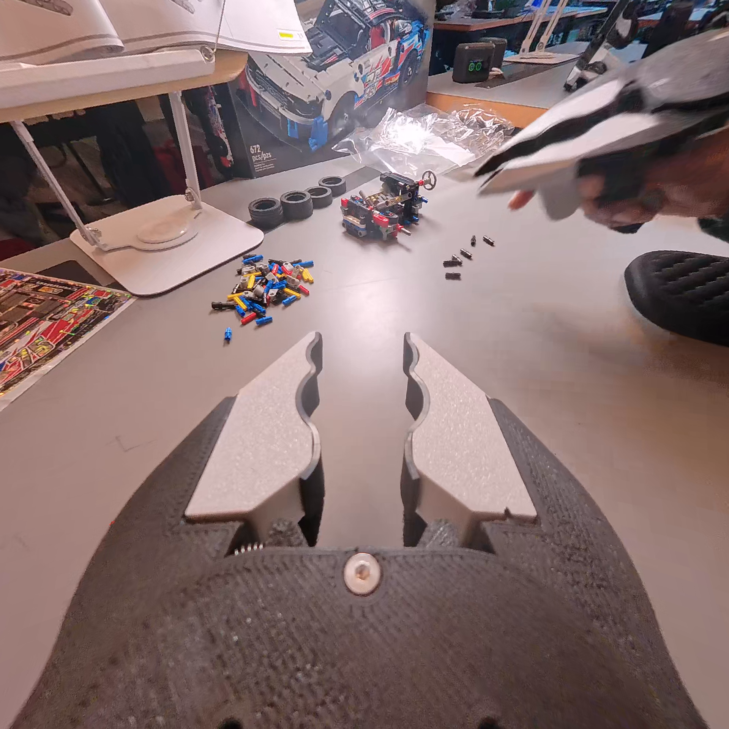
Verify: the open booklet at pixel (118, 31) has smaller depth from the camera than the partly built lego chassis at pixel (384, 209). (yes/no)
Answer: Yes
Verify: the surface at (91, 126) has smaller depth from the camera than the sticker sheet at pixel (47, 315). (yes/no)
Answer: No
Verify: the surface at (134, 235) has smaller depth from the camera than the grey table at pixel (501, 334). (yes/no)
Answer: No
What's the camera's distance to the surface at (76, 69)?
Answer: Estimated at 23.6cm.
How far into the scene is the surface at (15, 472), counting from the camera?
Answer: Close to 20.5cm.
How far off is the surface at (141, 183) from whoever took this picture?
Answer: Depth: 162.3cm.
